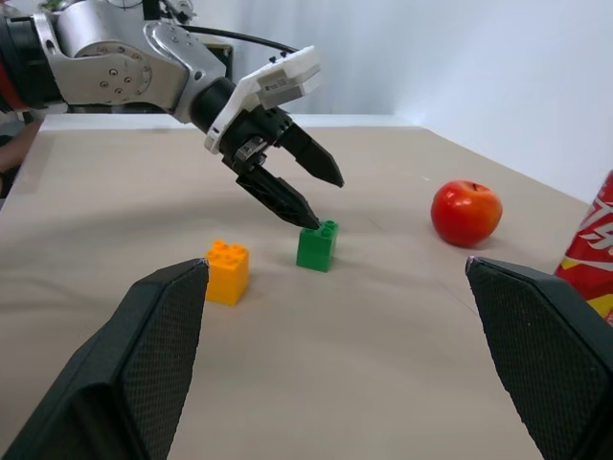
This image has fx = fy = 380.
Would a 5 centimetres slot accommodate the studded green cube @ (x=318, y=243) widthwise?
yes
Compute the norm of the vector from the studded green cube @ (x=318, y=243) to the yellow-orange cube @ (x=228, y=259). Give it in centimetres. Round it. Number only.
9
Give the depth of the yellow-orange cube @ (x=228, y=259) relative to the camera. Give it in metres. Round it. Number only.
0.28
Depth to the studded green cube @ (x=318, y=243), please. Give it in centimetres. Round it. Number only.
33
